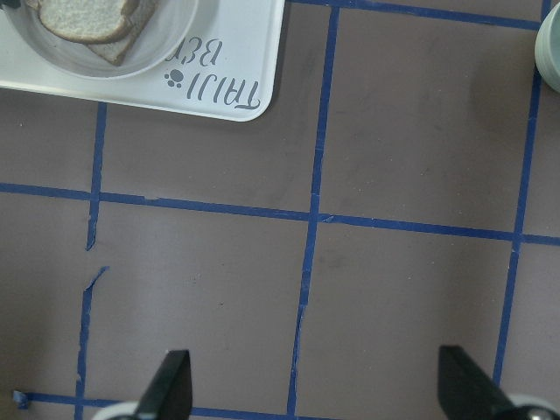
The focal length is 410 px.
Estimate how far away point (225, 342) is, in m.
0.467
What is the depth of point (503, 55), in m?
0.454
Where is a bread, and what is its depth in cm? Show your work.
Pixel: (79, 21)
Edges: (40, 21), (129, 21)
Span in the image = 129 - 40 = 89 px
True span ≈ 9.2 cm
Depth = focal length · true span / span in the image = 410 · 9.2 / 89 = 42.4 cm
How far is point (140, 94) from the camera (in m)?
0.446
